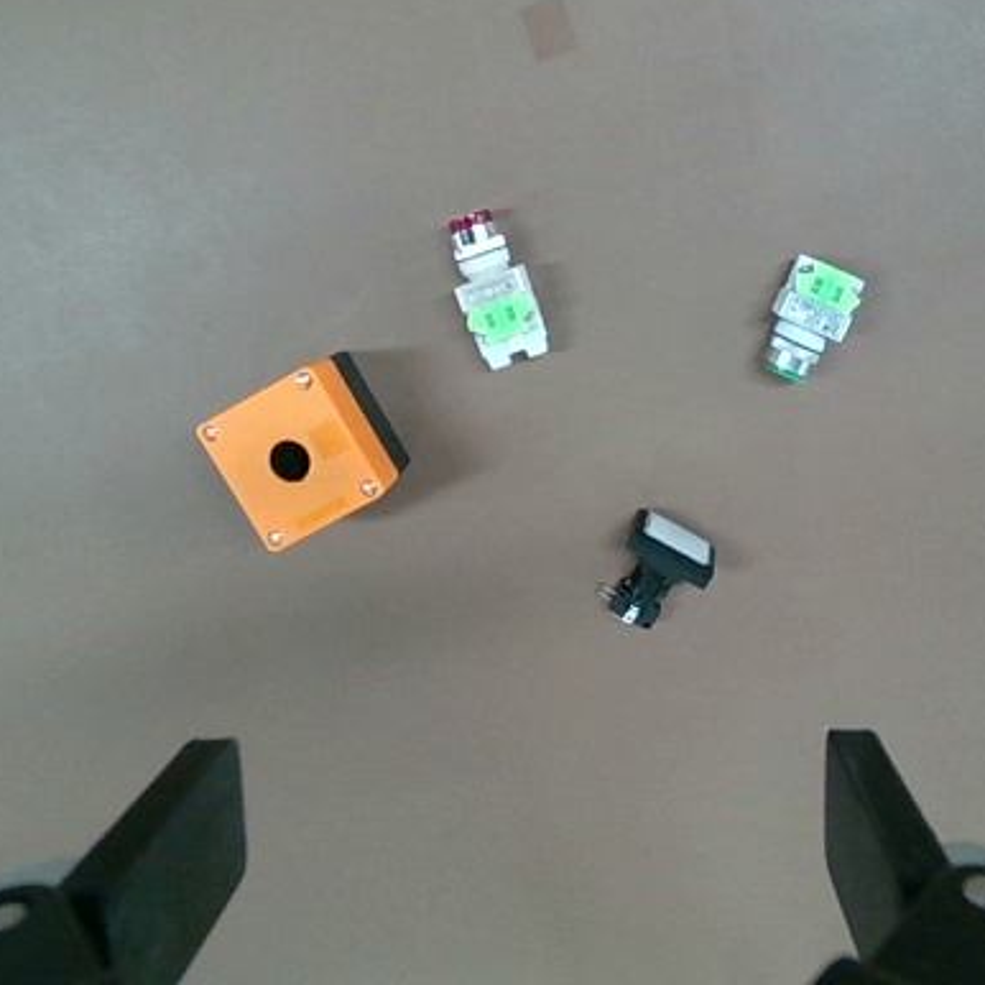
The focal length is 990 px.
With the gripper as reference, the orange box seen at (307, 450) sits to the left.
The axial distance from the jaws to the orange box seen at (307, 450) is 340 millimetres.
